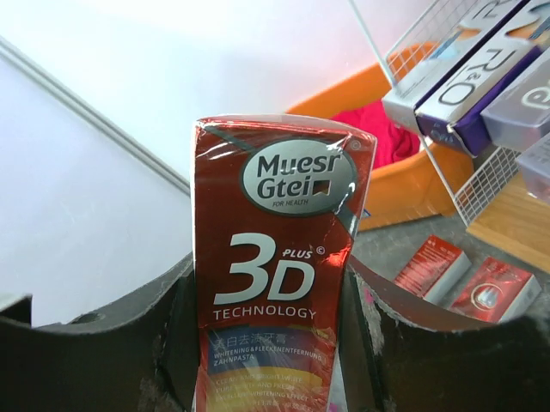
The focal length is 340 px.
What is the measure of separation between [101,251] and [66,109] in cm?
36.9

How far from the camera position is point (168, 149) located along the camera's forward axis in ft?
3.074

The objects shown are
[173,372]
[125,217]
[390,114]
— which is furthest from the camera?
[125,217]

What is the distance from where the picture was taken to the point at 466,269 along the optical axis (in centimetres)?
46.8

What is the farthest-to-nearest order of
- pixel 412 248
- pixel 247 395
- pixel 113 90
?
pixel 113 90
pixel 412 248
pixel 247 395

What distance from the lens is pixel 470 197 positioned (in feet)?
1.551

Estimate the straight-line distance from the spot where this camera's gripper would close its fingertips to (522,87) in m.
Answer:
0.225

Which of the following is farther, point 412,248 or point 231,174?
point 412,248

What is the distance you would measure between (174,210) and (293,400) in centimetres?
93.4

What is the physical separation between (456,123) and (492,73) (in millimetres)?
50

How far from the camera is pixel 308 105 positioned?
0.715 metres

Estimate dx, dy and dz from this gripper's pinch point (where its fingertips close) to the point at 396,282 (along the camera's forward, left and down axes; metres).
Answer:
(0.337, -0.181, 0.090)

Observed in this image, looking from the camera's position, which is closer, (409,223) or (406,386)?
(406,386)

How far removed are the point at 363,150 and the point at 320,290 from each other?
1.96 inches

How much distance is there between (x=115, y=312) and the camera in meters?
0.079

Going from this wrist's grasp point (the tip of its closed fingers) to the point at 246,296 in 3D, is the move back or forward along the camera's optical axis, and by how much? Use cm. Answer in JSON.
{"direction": "back", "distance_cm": 3.3}

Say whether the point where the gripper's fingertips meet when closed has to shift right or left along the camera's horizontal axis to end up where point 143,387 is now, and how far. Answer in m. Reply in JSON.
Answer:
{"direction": "left", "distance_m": 0.026}

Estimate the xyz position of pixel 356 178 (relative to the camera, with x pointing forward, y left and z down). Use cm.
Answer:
(10.6, -2.6, -0.9)

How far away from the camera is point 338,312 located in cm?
12.1

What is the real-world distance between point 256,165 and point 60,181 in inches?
33.46

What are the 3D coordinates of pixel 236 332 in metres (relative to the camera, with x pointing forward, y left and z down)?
(0.120, 0.013, 0.045)

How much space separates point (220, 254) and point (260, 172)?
31 mm

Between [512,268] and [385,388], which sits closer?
[385,388]

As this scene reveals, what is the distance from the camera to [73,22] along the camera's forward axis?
67.7 centimetres

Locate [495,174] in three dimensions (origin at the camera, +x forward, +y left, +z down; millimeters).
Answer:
(474, -317, -46)

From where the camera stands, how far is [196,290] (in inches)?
4.49

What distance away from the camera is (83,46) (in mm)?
719
